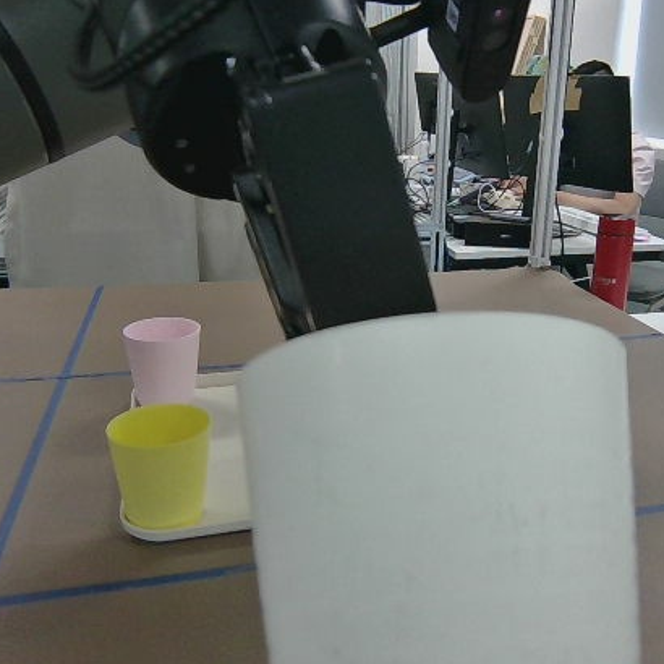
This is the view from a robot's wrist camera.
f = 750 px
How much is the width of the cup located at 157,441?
7 cm
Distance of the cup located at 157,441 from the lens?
61 cm
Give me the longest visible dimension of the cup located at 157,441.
10 cm
